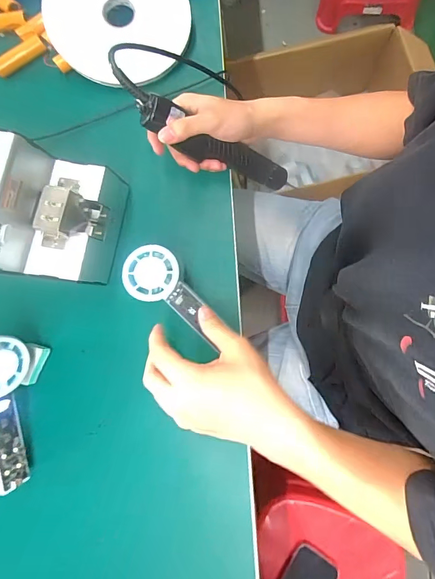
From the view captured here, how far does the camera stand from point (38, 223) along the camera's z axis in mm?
374

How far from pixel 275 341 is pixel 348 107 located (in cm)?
40.9

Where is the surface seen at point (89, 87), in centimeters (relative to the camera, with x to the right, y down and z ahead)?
(-16.8, -26.9, 46.8)

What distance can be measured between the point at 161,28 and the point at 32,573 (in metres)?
0.627

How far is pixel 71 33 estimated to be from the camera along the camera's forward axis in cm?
43.9

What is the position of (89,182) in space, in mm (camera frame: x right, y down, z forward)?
(-134, -117, 395)

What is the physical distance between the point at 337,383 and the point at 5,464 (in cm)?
38.9

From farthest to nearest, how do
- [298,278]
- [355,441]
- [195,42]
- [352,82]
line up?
[352,82], [298,278], [195,42], [355,441]

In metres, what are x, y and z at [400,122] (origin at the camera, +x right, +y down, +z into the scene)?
(0.219, -0.200, 0.391)

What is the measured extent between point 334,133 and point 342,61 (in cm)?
67.3

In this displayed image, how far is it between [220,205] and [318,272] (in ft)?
0.579

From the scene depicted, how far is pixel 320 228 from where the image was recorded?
0.590 m

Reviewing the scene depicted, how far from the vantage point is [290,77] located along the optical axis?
92.0cm

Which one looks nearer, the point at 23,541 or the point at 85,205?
the point at 85,205

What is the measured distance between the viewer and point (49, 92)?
0.481m

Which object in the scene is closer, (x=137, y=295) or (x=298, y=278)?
(x=137, y=295)

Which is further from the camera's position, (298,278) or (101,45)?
(298,278)

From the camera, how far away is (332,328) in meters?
0.516

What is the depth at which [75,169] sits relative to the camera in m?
0.395

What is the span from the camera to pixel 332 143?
0.423 metres

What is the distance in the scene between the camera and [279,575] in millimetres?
709

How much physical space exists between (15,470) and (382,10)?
1495 mm

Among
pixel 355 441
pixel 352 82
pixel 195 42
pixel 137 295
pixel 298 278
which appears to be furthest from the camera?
pixel 352 82
